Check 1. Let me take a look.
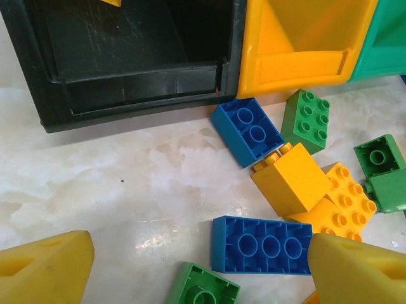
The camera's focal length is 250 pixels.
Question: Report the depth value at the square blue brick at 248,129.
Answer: 18.2 cm.

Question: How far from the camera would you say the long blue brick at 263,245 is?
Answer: About 15.7 cm from the camera.

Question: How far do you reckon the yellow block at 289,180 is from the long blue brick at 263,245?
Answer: Around 4.5 cm.

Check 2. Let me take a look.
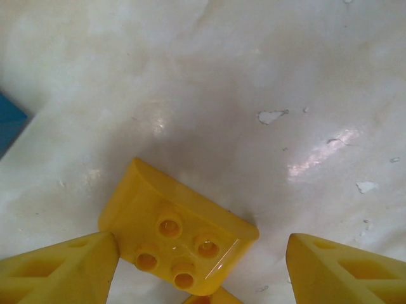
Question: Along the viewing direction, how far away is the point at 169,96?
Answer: I'd say 9.7 cm.

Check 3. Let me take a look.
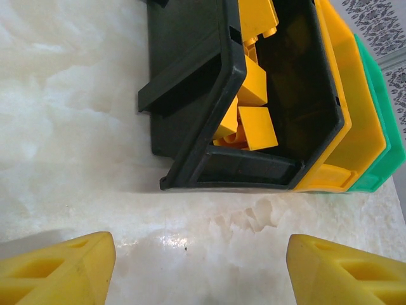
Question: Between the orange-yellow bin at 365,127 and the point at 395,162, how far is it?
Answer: My estimate is 12.7 cm.

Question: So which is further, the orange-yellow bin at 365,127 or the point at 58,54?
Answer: My answer is the orange-yellow bin at 365,127.

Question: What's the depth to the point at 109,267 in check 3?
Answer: Depth: 9.1 cm.

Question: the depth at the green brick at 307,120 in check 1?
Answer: About 20.5 cm.

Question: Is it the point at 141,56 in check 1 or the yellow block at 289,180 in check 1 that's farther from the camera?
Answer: The point at 141,56 in check 1.

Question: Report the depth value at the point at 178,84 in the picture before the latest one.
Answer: 9.6 cm from the camera.

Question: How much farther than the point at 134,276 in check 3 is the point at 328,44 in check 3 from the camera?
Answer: It's 6.4 cm deeper.

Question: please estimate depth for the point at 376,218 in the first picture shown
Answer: About 21.7 cm.

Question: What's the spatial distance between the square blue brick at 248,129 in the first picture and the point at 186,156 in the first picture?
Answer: I get 4.9 cm.

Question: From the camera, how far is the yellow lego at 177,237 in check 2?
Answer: Roughly 9.3 cm from the viewpoint.

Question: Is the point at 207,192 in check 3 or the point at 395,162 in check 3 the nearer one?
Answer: The point at 207,192 in check 3.

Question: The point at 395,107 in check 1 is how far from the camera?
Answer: It's roughly 28.3 cm from the lens.

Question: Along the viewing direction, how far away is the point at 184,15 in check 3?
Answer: Close to 14.2 cm.

